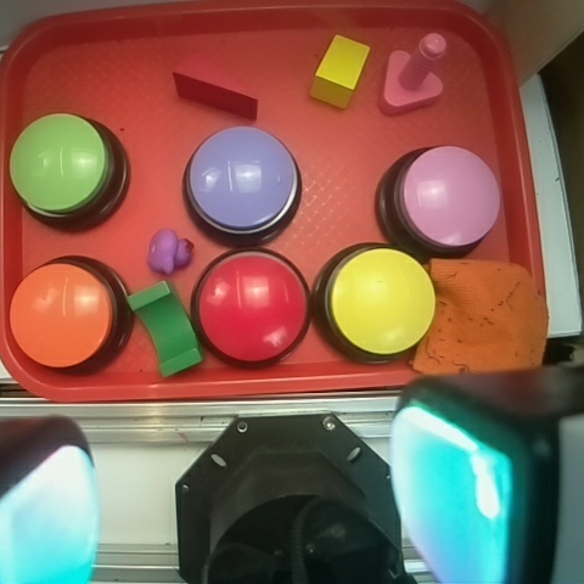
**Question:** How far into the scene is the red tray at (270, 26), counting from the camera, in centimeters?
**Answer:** 31 centimeters

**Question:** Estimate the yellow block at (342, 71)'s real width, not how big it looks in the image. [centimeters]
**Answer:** 3 centimeters

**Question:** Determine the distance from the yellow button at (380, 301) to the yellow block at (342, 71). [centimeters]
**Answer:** 17 centimeters

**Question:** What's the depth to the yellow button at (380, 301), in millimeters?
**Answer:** 267 millimeters

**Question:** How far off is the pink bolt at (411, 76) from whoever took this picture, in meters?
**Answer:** 0.28 meters

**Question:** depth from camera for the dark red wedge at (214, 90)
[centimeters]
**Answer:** 29 centimeters

